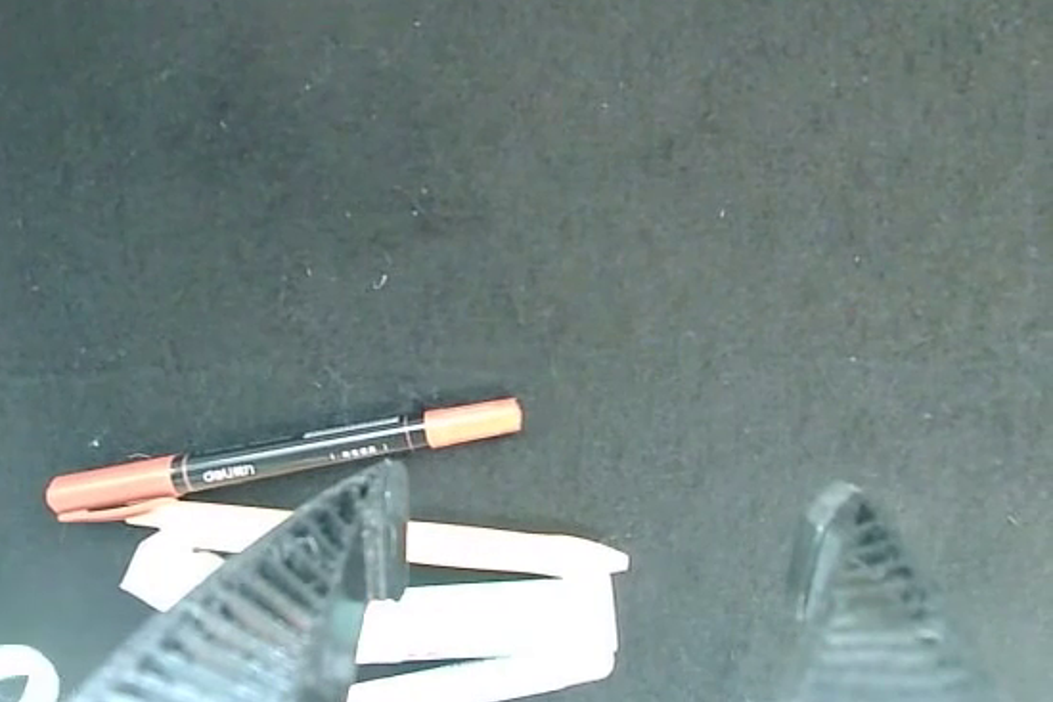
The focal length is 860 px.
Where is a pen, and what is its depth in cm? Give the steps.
Position in the image: (119, 492)
Edges: (49, 505), (522, 411)
Size in pixels = √((522 - 49)² + (505 - 411)²) = 482 px
Physical size ≈ 14.2 cm
Distance = focal length · physical size / size in pixels = 860 · 14.2 / 482 = 25.3 cm
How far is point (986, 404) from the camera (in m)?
0.230
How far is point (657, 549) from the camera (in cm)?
24.5
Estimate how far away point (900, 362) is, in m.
0.231
